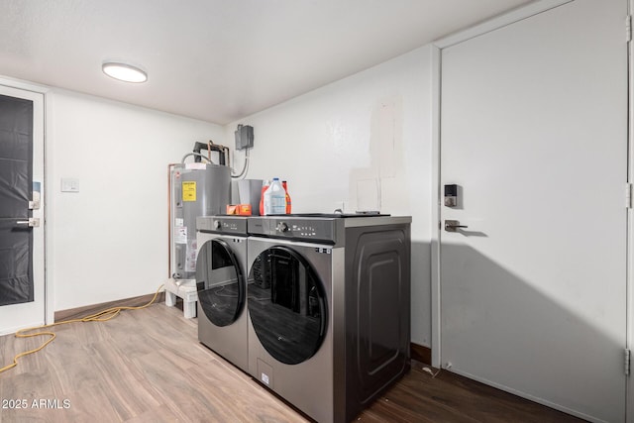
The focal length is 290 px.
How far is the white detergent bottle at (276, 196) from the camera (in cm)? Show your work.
Endpoints: (275, 178), (274, 215)
Physical span ≈ 24.0 cm
Apparent span = √((275 - 274)² + (215 - 178)²) = 37 px
Distance from the camera = focal length · physical span / apparent span = 290 · 24.0 / 37 = 188.1 cm
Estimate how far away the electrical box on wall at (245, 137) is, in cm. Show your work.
Endpoints: (242, 124), (242, 150)
Physical span ≈ 29.9 cm
Apparent span = 150 - 124 = 26 px
Distance from the camera = focal length · physical span / apparent span = 290 · 29.9 / 26 = 333.5 cm
